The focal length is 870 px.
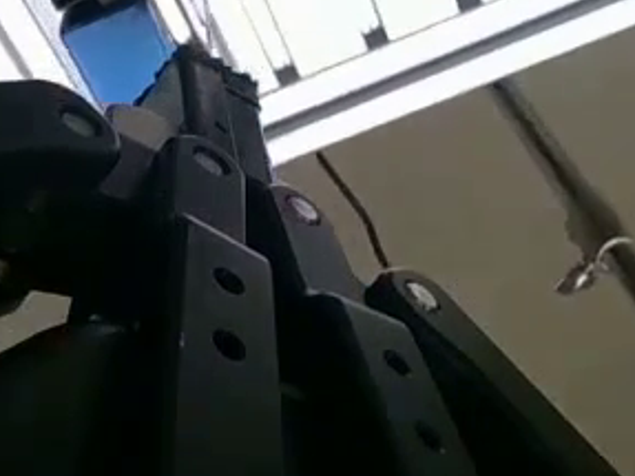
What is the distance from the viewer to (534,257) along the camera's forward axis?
1.488 metres

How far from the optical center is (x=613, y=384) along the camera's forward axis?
5.491ft

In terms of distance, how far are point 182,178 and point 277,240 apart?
15 mm

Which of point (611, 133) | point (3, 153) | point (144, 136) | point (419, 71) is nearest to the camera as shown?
point (3, 153)

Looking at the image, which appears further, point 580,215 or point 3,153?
point 580,215

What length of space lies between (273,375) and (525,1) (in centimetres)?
31.4

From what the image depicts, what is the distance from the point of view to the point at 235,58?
1.178 feet

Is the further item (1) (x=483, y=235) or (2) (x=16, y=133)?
(1) (x=483, y=235)

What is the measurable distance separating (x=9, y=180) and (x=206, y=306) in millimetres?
28

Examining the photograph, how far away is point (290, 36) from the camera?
1.170 feet

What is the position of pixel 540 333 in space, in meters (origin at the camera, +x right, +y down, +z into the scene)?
(0.372, 0.157, 1.586)

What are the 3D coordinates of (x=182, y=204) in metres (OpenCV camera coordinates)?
(-0.016, -0.004, 0.102)

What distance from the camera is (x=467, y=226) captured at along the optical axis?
1.443 m

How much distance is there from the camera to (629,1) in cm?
36.9

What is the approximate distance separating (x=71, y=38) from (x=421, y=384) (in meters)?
0.118

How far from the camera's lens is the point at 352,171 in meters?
1.355

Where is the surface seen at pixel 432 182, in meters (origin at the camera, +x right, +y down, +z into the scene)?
(0.173, -0.088, 1.385)

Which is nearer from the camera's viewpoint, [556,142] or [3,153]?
[3,153]

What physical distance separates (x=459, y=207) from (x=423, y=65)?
1054 mm

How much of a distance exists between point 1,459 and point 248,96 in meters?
0.094

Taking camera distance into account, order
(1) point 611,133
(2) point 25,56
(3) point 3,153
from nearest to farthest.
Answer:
(3) point 3,153 → (2) point 25,56 → (1) point 611,133

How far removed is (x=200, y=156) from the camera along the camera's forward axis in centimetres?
11.8

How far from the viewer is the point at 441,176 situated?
1380mm
